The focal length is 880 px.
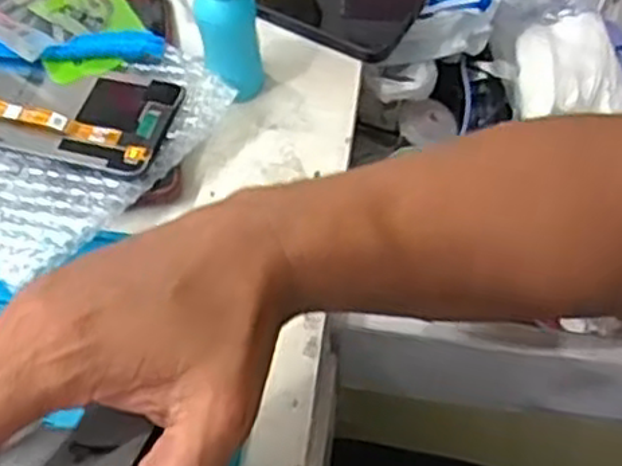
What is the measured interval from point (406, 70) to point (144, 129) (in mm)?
195

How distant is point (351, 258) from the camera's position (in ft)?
1.16

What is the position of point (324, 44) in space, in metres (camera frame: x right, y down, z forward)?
(0.009, -0.122, 0.565)

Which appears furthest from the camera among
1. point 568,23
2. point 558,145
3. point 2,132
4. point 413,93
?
point 568,23

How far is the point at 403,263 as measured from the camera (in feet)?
1.21

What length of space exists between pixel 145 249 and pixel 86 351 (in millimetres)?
53

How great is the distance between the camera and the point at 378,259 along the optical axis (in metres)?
0.36

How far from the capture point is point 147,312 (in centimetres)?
30.3

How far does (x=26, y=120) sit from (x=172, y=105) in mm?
87

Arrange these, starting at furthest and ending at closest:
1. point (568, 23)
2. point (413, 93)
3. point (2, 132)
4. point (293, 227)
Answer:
point (568, 23) → point (413, 93) → point (2, 132) → point (293, 227)

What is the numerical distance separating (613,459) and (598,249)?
0.915ft

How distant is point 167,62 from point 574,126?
0.24m

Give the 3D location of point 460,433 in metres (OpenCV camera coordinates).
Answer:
(0.108, 0.145, 0.656)

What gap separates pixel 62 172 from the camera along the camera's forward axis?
0.49 metres

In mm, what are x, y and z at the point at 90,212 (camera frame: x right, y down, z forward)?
(-121, -11, 478)

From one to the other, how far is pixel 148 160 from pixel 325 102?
11.9cm

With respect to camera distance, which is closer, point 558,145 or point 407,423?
point 558,145

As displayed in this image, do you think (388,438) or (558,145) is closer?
(558,145)

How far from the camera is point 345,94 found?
0.55 meters

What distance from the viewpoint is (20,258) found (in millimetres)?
459

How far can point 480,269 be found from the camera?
39.2 cm

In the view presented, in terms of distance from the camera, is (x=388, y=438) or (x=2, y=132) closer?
(x=2, y=132)

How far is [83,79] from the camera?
0.53 metres
